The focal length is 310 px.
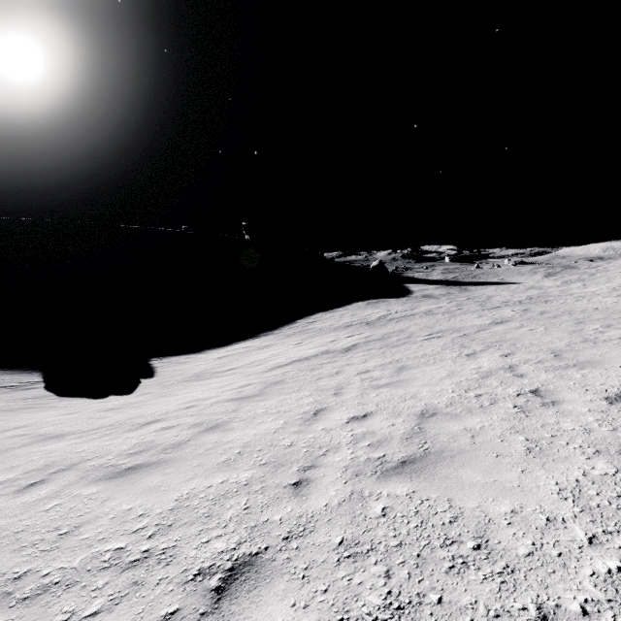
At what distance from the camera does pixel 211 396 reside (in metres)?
9.95

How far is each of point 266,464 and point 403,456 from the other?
6.30 feet

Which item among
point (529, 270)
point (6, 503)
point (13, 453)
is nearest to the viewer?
point (6, 503)

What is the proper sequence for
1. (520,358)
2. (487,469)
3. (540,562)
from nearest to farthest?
(540,562), (487,469), (520,358)

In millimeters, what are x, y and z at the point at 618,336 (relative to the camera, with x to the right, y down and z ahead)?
(9201, 768, 9273)

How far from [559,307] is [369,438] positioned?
18008mm

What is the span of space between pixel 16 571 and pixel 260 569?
230 cm

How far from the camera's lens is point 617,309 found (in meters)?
14.1

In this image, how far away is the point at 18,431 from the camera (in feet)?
26.1

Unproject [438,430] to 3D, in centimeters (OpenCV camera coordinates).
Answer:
(196, 185, 478)

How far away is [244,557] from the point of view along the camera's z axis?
8.94 ft

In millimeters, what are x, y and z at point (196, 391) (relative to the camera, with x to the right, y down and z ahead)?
(-4108, 2919, 11188)

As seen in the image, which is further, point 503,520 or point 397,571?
point 503,520

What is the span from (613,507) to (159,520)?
14.5 feet

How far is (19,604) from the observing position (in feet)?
8.06

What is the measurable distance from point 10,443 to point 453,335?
48.7ft

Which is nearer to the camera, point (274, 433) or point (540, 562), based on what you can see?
point (540, 562)

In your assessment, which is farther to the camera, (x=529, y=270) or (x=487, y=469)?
(x=529, y=270)

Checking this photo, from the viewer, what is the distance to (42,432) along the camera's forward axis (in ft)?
25.3

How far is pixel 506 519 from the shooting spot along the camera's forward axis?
2779mm

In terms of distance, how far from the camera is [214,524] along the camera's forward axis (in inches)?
128

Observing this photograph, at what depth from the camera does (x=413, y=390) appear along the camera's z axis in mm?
7078

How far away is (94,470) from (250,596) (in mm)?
3988
